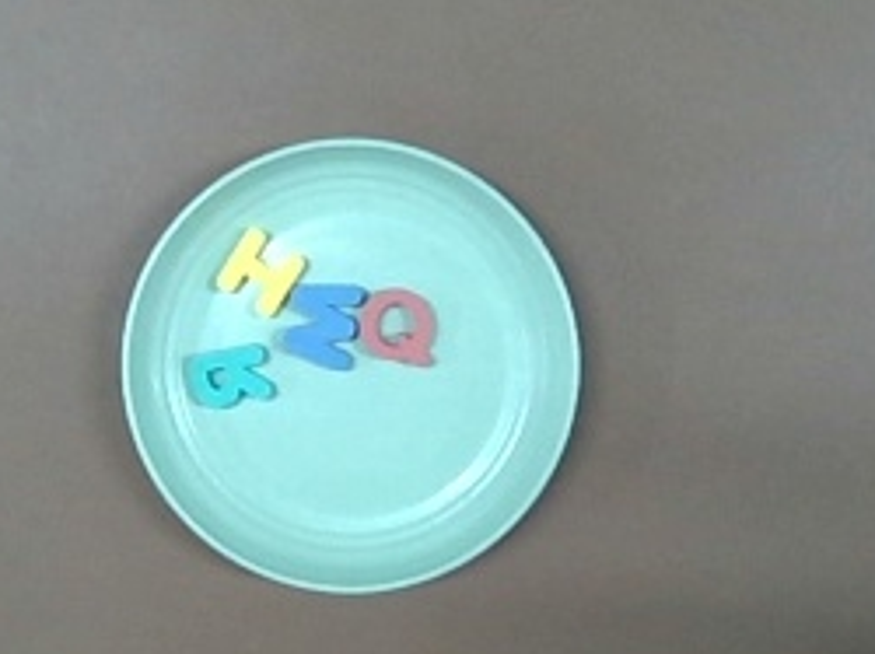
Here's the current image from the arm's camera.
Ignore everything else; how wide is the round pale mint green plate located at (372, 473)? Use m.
0.200 m

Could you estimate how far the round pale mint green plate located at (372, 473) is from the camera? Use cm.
61.9 cm

